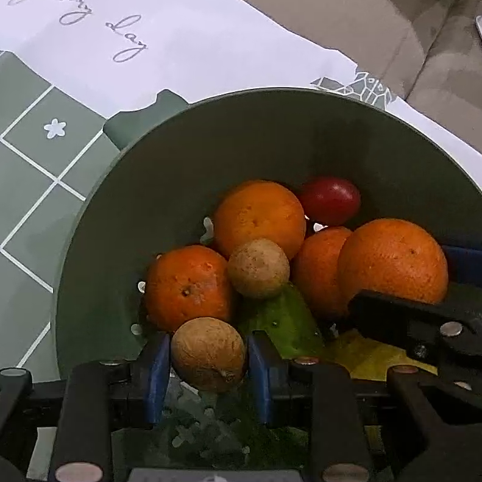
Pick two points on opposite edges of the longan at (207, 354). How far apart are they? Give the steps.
Actual span ≈ 2.5 cm
Edge pixels: (202, 390), (214, 318)
Span in pixels = sqrt((214 - 202)^2 + (390 - 318)^2) = 73 px
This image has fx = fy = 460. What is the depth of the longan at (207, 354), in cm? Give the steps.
Distance from the camera = focal length * actual span / span in pixels = 460 * 2.5 / 73 = 15.8 cm
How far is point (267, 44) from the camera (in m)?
0.305
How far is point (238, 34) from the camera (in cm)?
30.4
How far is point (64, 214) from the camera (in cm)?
23.4
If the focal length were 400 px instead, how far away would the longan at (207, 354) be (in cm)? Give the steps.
Distance from the camera = focal length * actual span / span in pixels = 400 * 2.5 / 73 = 13.7 cm
